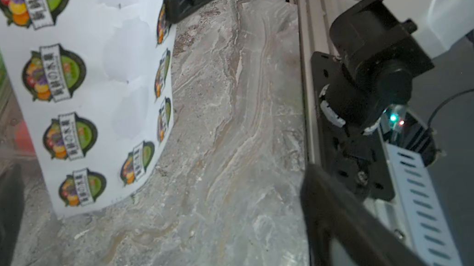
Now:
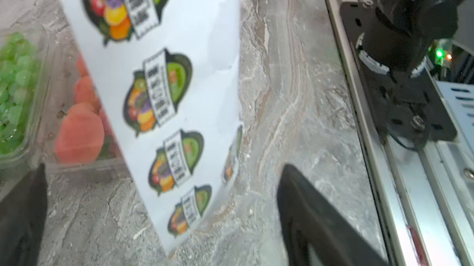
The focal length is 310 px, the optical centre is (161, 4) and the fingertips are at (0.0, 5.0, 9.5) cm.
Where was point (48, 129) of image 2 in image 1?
[12, 114]
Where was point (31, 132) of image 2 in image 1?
out of view
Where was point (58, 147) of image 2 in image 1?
[18, 134]
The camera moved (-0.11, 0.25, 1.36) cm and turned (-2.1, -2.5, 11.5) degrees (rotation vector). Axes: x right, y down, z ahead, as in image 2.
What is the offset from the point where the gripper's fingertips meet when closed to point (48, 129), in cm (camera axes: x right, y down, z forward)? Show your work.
Same point in image 1: (12, 114)
Lens distortion: small
With the camera's turn undone = (12, 114) rotated by (2.1, 2.5, -11.5) degrees = (53, 125)
Disparity in x = 53 - 48 = 5 px, too small to triangulate
Estimated depth ≈ 30.4 cm
Right of the camera ≈ -11.1 cm
Down from the camera ≈ 11.5 cm
From the fingertips = (right, down, depth) - fingertips = (-11.1, 11.5, 30.4) - (0.0, 5.0, 9.5) = (-11.1, 6.5, 20.9) cm
Between the fingers? no
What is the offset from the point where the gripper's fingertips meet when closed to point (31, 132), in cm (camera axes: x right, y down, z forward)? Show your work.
Same point in image 1: out of view, so can't triangulate
Estimated depth ≈ 29.9 cm
Right of the camera ≈ -12.5 cm
Down from the camera ≈ 11.6 cm
From the fingertips = (right, down, depth) - fingertips = (-12.5, 11.6, 29.9) - (0.0, 5.0, 9.5) = (-12.5, 6.6, 20.4) cm
Between the fingers? no
